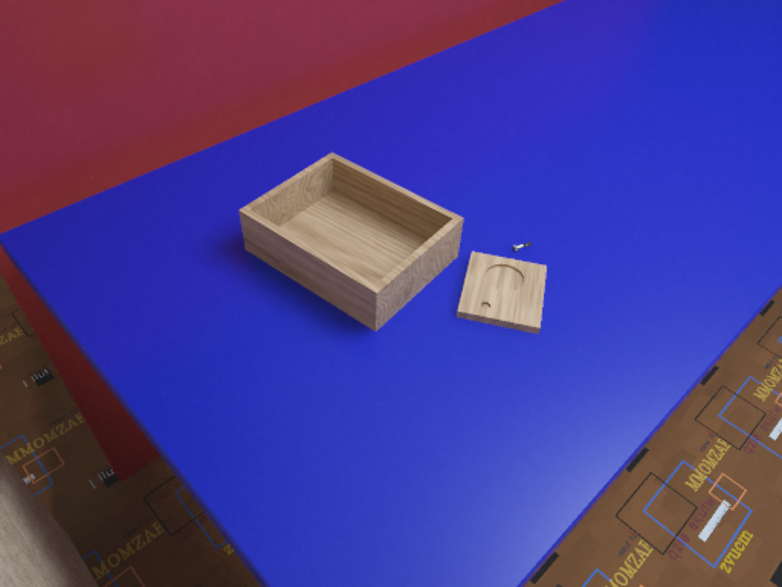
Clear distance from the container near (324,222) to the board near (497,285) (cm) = 1.5 cm
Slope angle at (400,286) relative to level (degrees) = 90°
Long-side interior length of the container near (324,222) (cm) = 18.2 cm
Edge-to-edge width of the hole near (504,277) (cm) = 4.4 cm
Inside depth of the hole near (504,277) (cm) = 0.4 cm
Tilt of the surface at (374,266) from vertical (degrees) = 90°
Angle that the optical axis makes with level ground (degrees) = 46°
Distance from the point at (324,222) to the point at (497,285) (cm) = 22.4 cm
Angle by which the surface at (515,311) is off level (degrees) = 0°
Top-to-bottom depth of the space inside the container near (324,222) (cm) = 5.0 cm
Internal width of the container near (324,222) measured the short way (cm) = 13.7 cm
